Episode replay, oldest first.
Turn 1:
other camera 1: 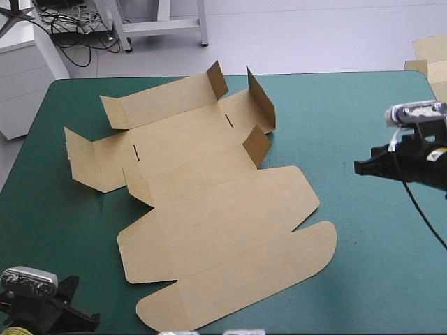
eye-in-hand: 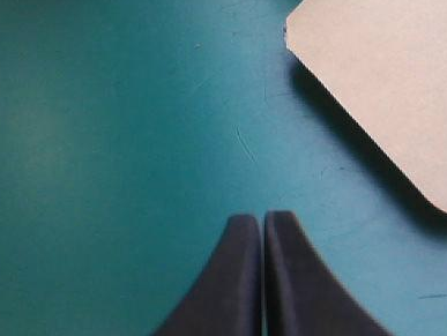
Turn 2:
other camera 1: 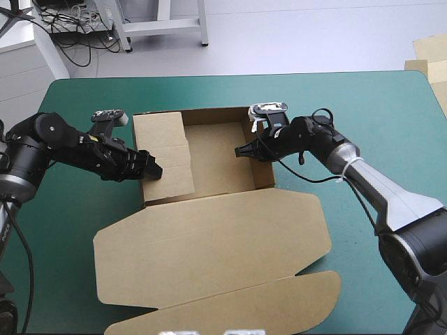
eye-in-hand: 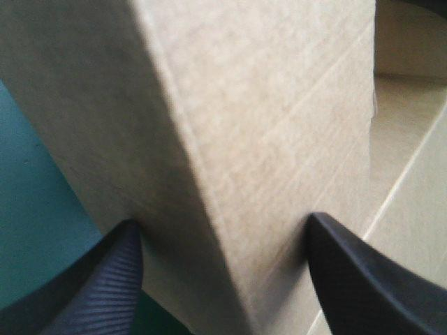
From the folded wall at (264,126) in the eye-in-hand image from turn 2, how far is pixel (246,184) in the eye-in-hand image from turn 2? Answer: 1.6 cm
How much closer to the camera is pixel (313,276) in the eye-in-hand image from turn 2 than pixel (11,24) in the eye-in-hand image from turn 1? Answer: 17.8 cm
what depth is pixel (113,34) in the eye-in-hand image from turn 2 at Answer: 6.5 cm
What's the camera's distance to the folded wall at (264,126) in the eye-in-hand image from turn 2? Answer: 8.9 cm
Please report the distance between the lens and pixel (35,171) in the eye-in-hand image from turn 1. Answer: 25.7 cm
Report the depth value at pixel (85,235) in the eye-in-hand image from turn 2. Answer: 26.8 cm
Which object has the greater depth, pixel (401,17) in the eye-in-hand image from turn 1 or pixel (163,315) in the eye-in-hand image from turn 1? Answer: Pixel (401,17) in the eye-in-hand image from turn 1
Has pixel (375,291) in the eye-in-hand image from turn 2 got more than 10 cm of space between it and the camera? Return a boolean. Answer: False
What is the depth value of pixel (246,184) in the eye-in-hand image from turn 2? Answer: 8.8 cm
